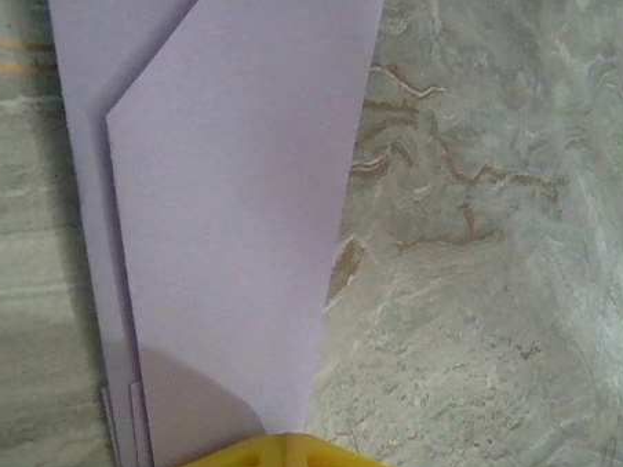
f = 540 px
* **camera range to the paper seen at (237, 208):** 8.7 cm
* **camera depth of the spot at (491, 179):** 14.8 cm
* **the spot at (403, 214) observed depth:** 12.1 cm
